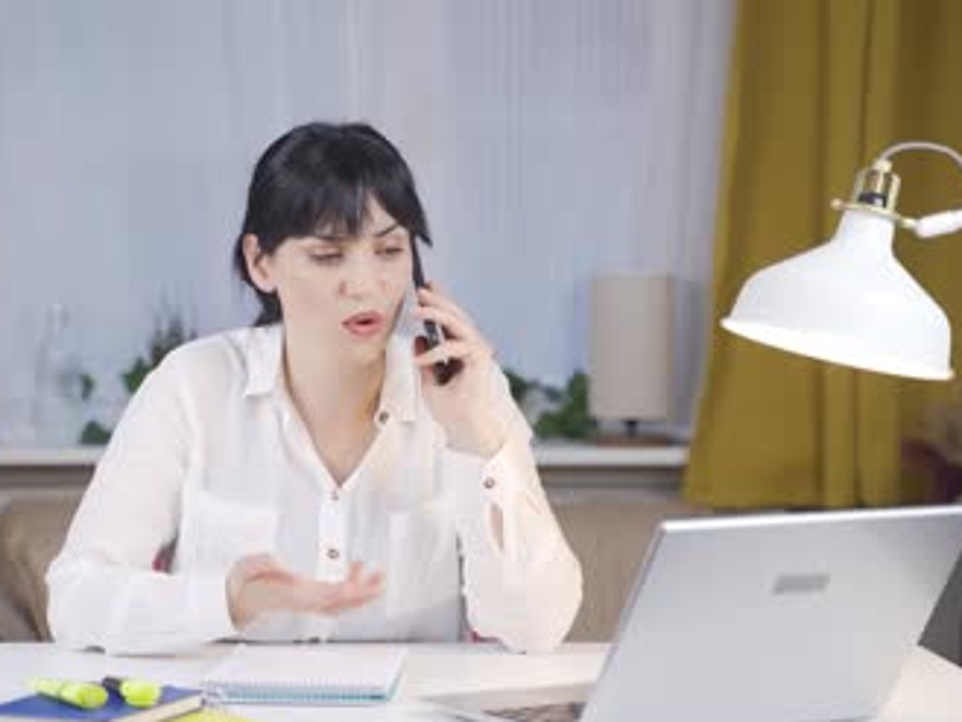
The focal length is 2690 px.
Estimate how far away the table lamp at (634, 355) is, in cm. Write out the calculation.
Edges: (631, 273), (628, 438)
Physical span parallel to the image plane ≈ 25.1 cm
Span in pixels = √((631 - 628)² + (438 - 273)²) = 165 px
Distance from the camera = focal length × physical span / span in pixels = 2690 × 25.1 / 165 = 409.2 cm
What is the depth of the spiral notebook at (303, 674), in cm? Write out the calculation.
Edges: (205, 675), (401, 674)
Physical span parallel to the image plane ≈ 16.5 cm
Span in pixels = √((401 - 205)² + (675 - 674)²) = 196 px
Distance from the camera = focal length × physical span / span in pixels = 2690 × 16.5 / 196 = 226.5 cm
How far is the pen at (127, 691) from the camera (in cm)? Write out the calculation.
Edges: (99, 683), (162, 689)
Physical span parallel to the image plane ≈ 4.9 cm
Span in pixels = √((162 - 99)² + (689 - 683)²) = 63 px
Distance from the camera = focal length × physical span / span in pixels = 2690 × 4.9 / 63 = 209.2 cm
